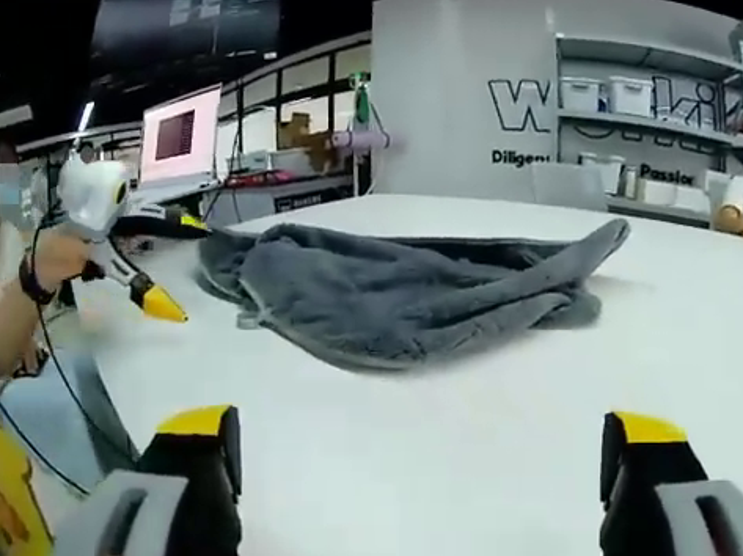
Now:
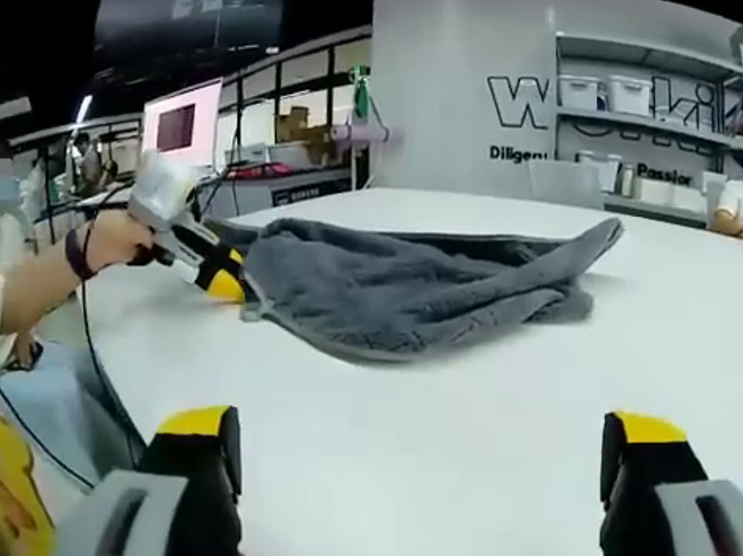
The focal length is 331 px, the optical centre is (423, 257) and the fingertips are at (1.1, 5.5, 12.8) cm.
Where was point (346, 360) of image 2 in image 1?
[345, 368]
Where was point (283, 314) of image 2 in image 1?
[281, 322]
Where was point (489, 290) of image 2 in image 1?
[493, 294]
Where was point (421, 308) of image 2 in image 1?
[423, 314]
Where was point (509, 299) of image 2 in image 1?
[514, 304]
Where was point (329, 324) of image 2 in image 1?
[327, 331]
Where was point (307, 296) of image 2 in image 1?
[304, 302]
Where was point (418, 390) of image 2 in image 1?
[419, 397]
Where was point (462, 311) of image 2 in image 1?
[465, 317]
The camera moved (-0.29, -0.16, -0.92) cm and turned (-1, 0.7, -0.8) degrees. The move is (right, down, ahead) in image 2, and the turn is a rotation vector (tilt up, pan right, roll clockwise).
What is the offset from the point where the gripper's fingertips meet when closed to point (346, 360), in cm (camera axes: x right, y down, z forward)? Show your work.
In image 1: (345, 368)
Lens distortion: small
Corrected for the turn = (345, 368) rotated by (1, -0.7, 0.8) degrees = (340, 361)
Disparity in x = 340 - 346 = -6 px, too small to triangulate
Depth ~ 26.2 cm
Right of the camera ~ -6.4 cm
Down from the camera ~ 8.6 cm
From the fingertips = (right, down, depth) - fingertips = (-6.4, 8.6, 26.2) - (1.1, 5.5, 12.8) = (-7.5, 3.1, 13.4) cm
Between the fingers? no
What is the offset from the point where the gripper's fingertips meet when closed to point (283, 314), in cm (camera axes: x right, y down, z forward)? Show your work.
In image 1: (281, 322)
Lens distortion: small
Corrected for the turn = (281, 322) rotated by (1, -0.7, 0.8) degrees = (276, 314)
Disparity in x = 276 - 283 = -7 px, too small to triangulate
Depth ~ 30.5 cm
Right of the camera ~ -13.8 cm
Down from the camera ~ 5.7 cm
From the fingertips = (right, down, depth) - fingertips = (-13.8, 5.7, 30.5) - (1.1, 5.5, 12.8) = (-14.9, 0.2, 17.7) cm
Between the fingers? no
